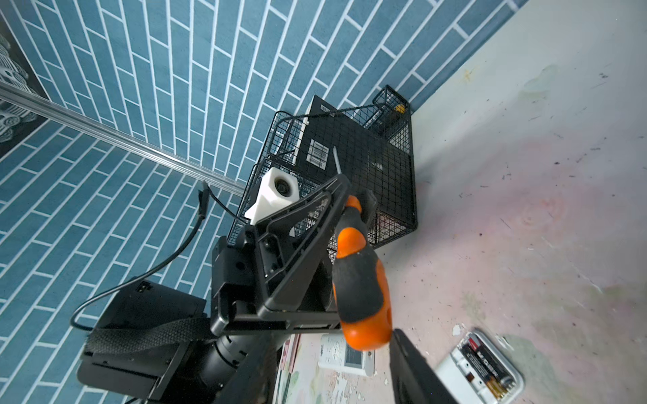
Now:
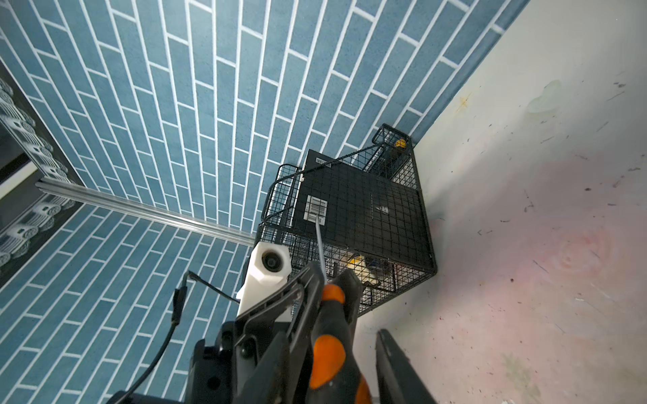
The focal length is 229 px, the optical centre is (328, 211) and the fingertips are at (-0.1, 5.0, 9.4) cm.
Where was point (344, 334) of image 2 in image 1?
[363, 230]
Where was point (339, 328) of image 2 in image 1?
[360, 225]
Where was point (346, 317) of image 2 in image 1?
[363, 221]
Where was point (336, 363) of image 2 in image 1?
[360, 243]
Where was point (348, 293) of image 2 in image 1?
[365, 206]
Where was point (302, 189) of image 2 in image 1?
[306, 132]
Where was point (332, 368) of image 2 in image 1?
[358, 246]
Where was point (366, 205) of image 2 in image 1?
[363, 159]
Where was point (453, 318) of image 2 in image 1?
[425, 265]
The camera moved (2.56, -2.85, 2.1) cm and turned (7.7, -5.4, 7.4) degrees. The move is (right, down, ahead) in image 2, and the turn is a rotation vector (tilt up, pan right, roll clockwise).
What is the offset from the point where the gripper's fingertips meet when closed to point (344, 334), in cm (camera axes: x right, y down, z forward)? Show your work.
Match in image 1: (363, 230)
Lens distortion: small, but non-square pixels can throw off triangulation
Depth ~ 10.4 cm
Right of the camera ~ 0.7 cm
Down from the camera ~ 5.2 cm
Offset = (right, down, depth) - fingertips = (0.7, 5.2, 10.4) - (-0.1, 5.0, 9.4) = (0.8, 0.2, 1.0) cm
Between the fingers? maybe
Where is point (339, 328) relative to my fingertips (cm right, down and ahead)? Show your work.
Match in image 1: (360, 225)
Lens distortion: small, but non-square pixels can throw off triangulation
Depth ~ 10.6 cm
Right of the camera ~ 0.5 cm
Down from the camera ~ 5.1 cm
Offset = (right, down, depth) - fingertips = (0.5, 5.1, 10.6) - (-0.1, 5.0, 9.4) = (0.6, 0.1, 1.2) cm
Between the fingers? maybe
